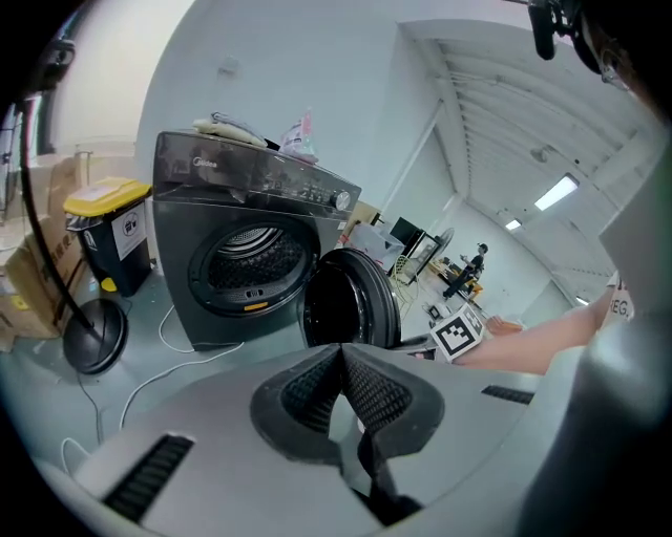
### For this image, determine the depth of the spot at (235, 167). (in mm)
263

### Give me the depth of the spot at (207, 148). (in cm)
20.6

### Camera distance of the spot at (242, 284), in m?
0.577

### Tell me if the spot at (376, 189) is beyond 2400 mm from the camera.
no

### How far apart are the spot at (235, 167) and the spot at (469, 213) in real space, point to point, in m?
6.331

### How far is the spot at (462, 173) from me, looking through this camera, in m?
2.858

